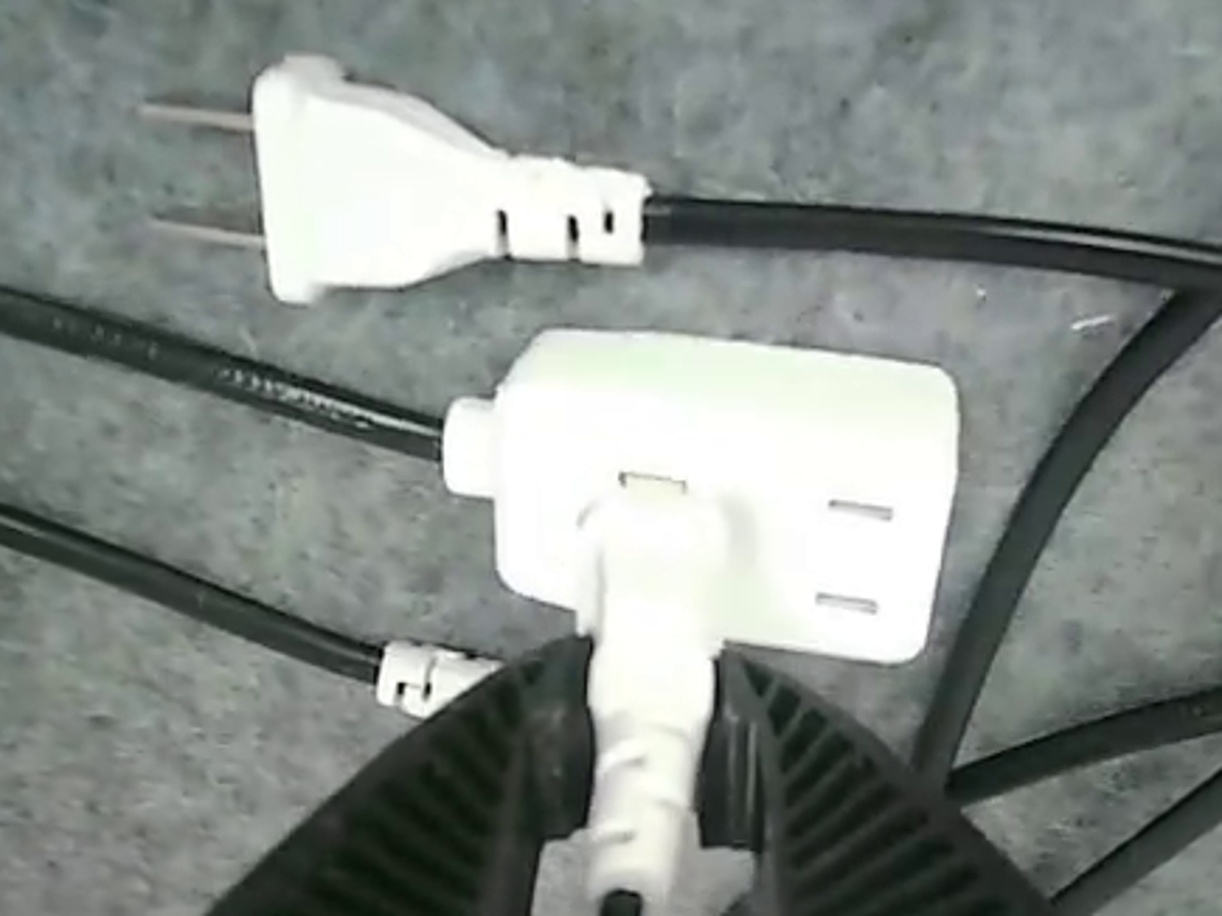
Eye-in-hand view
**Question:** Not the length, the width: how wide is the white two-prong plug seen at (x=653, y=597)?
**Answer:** about 1.2 cm

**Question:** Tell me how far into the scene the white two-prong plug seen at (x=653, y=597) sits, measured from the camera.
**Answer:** about 12.9 cm

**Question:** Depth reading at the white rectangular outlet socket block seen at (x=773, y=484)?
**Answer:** about 14.0 cm

